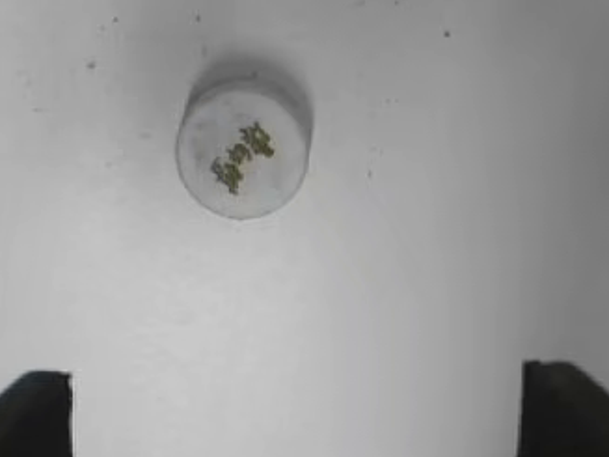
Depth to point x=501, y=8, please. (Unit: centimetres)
Roughly 19.9 cm.
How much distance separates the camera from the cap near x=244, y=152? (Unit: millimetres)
The camera is 194 mm from the cap near x=244, y=152.
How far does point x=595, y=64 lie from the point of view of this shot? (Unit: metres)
Around 0.202 m.
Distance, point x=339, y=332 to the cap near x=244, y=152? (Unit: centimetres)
approx 5.4 cm
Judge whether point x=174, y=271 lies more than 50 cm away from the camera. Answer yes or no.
no
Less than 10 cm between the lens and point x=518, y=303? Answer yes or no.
no
